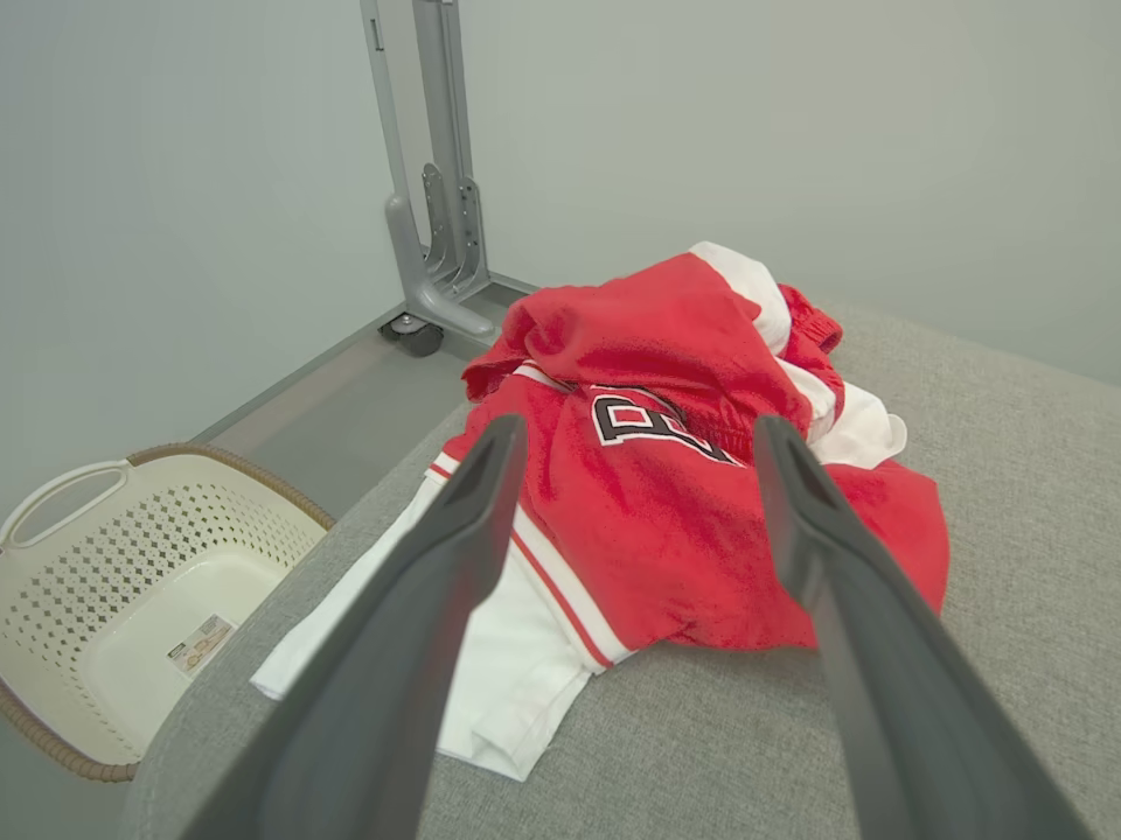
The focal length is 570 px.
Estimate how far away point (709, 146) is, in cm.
60.6
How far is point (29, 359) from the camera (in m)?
0.440
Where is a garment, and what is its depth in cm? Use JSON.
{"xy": [680, 467], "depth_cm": 21.9}
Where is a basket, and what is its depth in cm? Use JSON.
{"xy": [97, 572], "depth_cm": 49.4}
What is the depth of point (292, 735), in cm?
5.6
